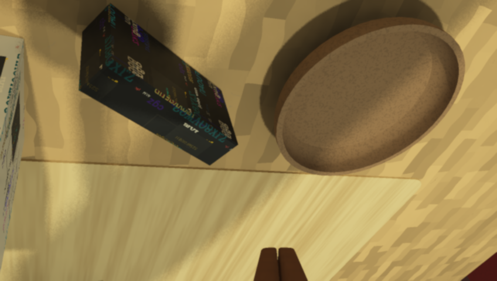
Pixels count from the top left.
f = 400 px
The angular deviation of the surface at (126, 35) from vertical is 0 degrees.
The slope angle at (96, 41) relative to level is 90 degrees.
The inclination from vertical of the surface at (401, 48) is 90 degrees.
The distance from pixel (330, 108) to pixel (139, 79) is 13.0 cm.
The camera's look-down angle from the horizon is 41 degrees.
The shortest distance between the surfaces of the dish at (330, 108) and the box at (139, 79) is 2.8 cm.
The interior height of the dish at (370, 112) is 1.6 cm.
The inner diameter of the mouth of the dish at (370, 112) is 10.5 cm.
